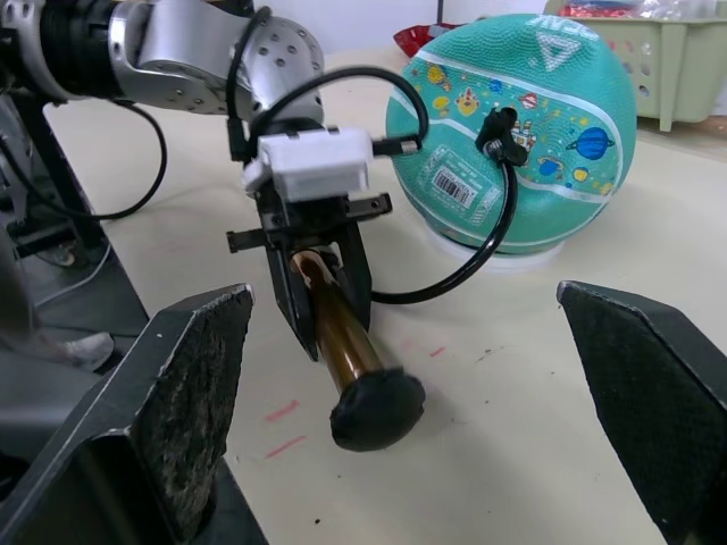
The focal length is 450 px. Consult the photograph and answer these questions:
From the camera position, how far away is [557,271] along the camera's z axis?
328mm

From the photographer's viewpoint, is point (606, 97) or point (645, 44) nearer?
point (606, 97)

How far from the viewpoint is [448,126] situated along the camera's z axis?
0.308 m

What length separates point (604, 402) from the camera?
84mm

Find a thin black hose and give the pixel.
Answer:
(484,244)

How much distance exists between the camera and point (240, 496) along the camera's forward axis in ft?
0.690

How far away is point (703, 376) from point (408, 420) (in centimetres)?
15.7

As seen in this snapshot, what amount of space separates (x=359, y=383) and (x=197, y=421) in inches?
5.38

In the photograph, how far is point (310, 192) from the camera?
0.214m

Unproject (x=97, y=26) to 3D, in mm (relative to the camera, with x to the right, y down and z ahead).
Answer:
(-157, -142, 256)

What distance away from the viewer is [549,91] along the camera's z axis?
0.288 m

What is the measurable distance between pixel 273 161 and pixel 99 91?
0.162 metres

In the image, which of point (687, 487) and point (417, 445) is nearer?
point (687, 487)

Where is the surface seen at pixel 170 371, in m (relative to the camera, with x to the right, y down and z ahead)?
(-0.028, 0.015, 0.063)

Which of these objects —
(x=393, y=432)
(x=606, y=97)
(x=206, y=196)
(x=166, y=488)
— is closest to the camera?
(x=166, y=488)

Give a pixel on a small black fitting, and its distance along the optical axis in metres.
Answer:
[500, 126], 0.272 metres

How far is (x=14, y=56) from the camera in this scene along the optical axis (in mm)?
264

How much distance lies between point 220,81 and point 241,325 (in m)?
0.219

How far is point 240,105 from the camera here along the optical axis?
26.8 cm
